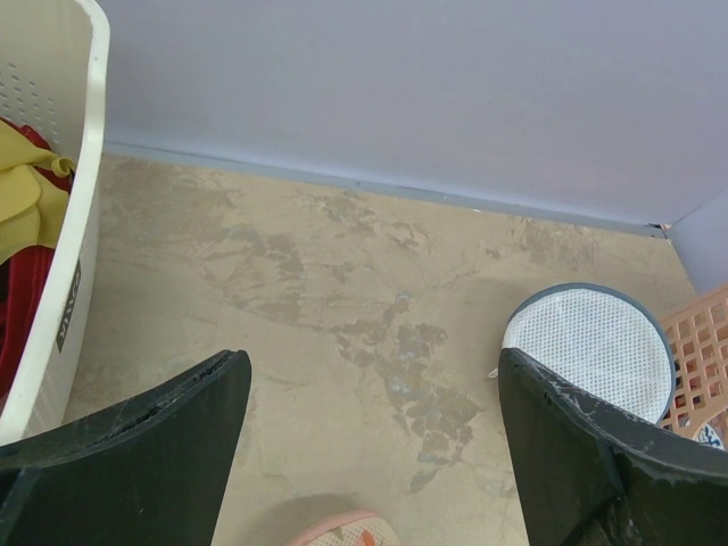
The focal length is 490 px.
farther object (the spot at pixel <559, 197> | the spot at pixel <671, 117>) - the spot at pixel <559, 197>
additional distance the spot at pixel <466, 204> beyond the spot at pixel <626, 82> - 12.6 cm
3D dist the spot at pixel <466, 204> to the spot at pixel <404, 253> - 14.3 cm
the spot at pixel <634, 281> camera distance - 70.9 cm
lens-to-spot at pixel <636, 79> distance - 52.5 cm
